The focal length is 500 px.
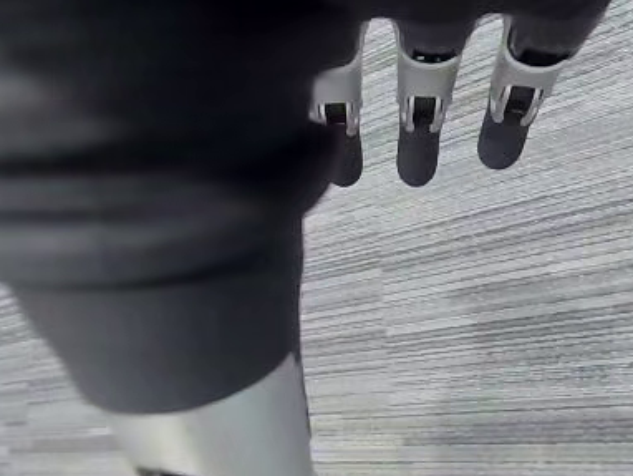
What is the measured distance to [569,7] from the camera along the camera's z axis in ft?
0.22

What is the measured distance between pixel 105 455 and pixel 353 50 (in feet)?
3.47

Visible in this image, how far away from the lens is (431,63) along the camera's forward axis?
133mm

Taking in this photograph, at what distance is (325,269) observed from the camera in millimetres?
728

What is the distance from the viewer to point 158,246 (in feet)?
0.15

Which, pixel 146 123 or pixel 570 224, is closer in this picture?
pixel 146 123

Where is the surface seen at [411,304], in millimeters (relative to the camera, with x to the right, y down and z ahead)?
(124, 85, 631)

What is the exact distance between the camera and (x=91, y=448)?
38.13 inches

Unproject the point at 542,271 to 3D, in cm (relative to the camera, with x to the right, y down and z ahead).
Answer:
(25.9, 3.7, 55.2)

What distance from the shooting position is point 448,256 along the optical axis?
620 mm

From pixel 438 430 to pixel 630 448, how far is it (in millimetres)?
205

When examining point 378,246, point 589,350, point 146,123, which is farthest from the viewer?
point 378,246

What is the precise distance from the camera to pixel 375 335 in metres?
0.65

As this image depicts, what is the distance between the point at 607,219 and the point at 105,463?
93.6 cm

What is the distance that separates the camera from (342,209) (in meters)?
0.74

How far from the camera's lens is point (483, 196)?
2.019 feet

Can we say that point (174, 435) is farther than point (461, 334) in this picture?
No

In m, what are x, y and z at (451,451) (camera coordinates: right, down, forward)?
(0.160, 0.253, 0.555)

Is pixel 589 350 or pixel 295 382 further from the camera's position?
pixel 589 350

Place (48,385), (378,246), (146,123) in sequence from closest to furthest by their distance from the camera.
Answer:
(146,123), (378,246), (48,385)

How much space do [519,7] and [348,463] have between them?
2.134 ft

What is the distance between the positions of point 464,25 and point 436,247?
1.879ft

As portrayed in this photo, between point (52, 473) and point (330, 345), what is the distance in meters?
0.74
